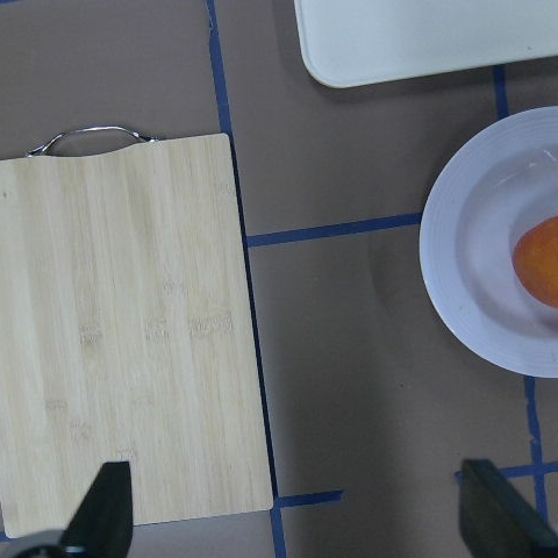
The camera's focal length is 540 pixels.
**Question:** Give me the fingertip distance to the round plate located at (544, 163). Reply in plain English.
**Answer:** The fingertips are 410 mm from the round plate located at (544, 163).

